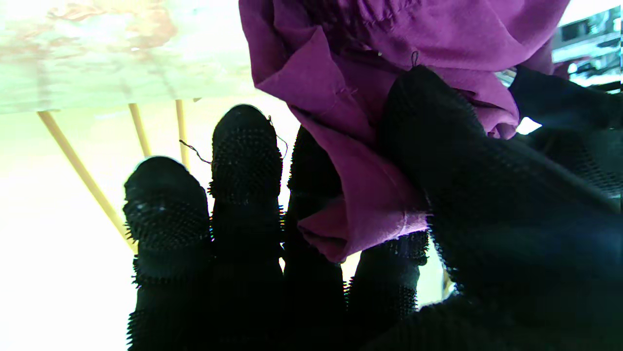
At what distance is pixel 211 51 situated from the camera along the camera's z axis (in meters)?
0.259

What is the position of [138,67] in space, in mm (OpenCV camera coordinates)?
(-160, -106, 252)

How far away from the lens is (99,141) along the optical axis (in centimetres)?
35.9

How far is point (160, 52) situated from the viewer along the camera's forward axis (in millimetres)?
233

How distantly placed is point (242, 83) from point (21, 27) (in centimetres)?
25.4

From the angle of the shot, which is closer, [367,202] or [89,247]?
[367,202]

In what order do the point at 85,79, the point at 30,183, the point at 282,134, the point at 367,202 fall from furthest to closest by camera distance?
the point at 282,134, the point at 30,183, the point at 85,79, the point at 367,202

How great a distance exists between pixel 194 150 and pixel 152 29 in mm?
267

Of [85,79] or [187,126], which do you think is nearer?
[85,79]

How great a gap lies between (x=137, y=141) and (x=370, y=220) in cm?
41.7

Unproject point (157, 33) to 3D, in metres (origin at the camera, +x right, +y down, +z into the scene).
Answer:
(-0.113, -0.109, 0.200)

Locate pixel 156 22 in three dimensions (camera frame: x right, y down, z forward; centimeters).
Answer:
(-10.6, -10.9, 18.6)

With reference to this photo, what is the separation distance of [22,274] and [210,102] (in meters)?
0.331

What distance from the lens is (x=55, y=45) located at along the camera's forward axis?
0.181 m

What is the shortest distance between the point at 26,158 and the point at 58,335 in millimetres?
217

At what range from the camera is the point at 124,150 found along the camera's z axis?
379 millimetres

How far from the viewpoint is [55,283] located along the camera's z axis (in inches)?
12.71

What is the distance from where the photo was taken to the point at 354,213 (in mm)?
75

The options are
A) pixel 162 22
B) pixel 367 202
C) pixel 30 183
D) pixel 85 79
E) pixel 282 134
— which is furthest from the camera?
pixel 282 134

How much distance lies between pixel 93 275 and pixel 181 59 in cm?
30.5

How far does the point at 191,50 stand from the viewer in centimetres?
24.5

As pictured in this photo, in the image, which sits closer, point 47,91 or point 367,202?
point 367,202

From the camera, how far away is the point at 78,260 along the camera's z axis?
34.1cm
